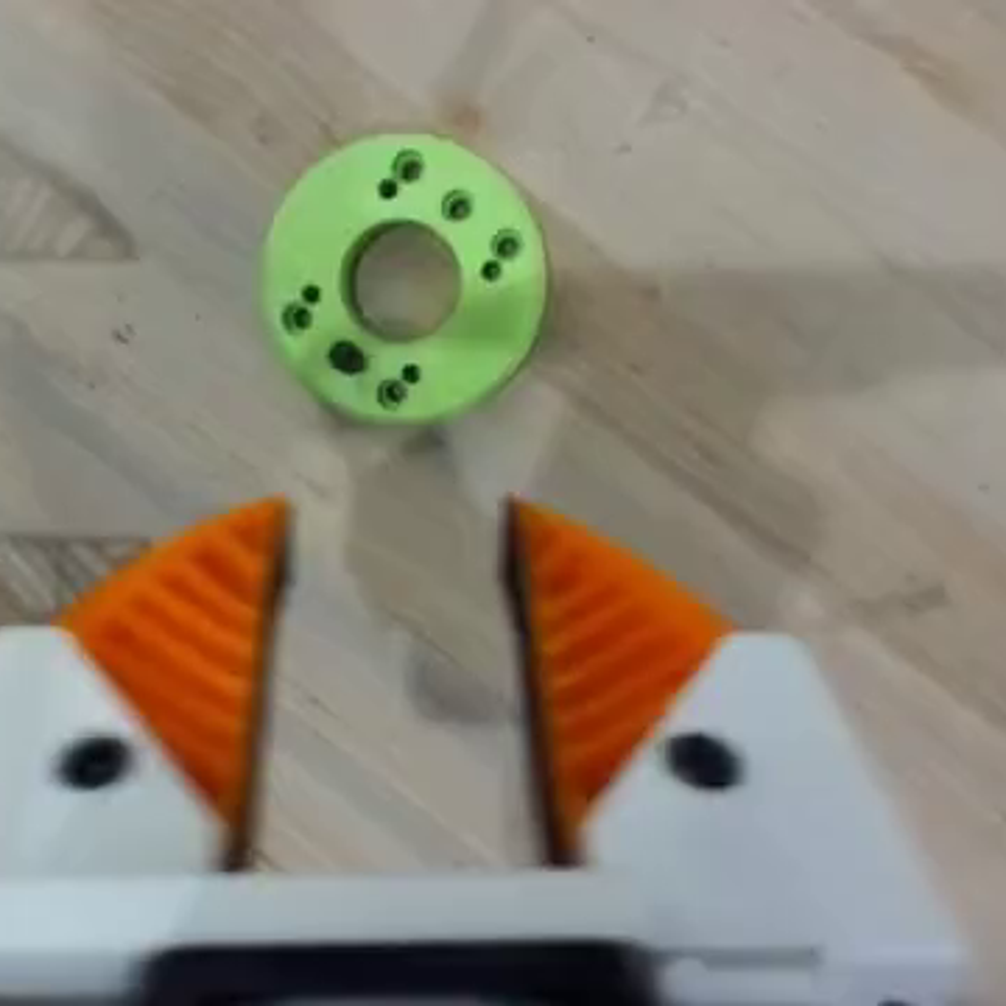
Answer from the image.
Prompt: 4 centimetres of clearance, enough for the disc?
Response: nope

